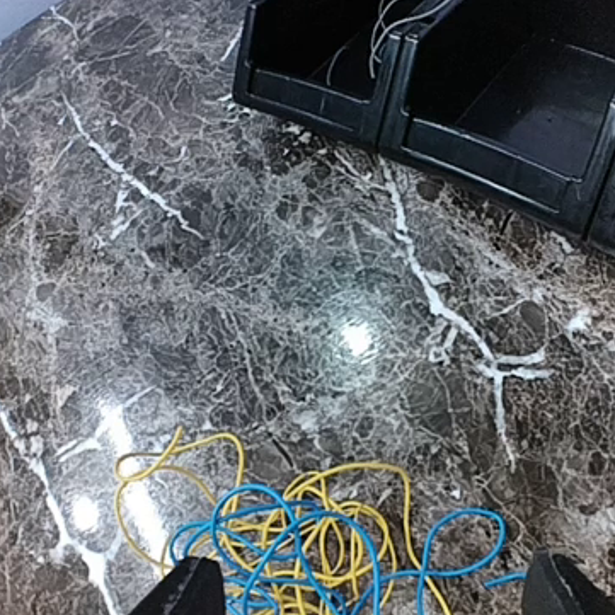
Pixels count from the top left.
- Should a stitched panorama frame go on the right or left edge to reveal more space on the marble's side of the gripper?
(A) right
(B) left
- (B)
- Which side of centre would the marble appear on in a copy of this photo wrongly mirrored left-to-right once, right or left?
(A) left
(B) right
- (B)
